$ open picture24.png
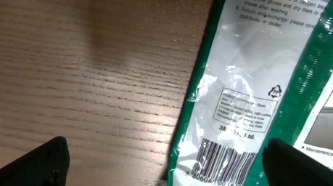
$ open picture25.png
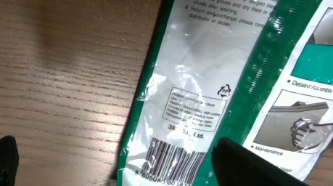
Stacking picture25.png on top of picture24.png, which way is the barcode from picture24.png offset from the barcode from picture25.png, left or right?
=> right
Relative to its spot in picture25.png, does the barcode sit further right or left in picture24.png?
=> right
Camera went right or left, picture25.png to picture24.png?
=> left
